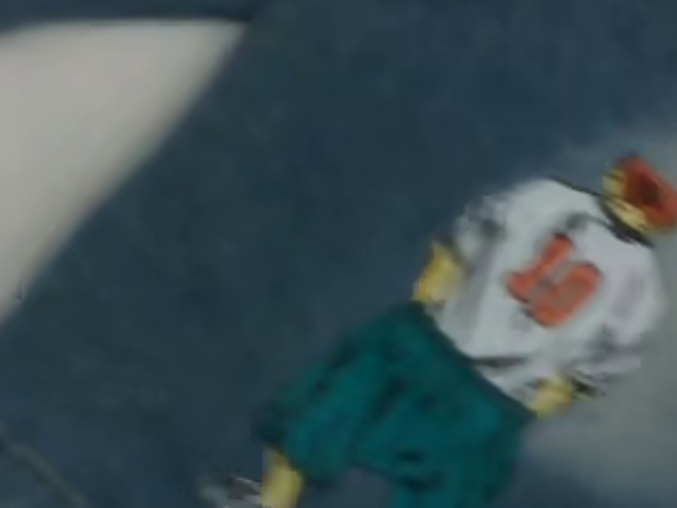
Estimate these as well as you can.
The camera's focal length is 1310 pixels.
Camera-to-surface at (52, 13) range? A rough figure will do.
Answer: About 382 millimeters
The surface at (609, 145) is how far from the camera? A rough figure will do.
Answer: About 381 millimeters
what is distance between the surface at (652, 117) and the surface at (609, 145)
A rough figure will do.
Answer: About 17 millimeters
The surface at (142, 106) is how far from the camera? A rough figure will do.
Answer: About 379 millimeters
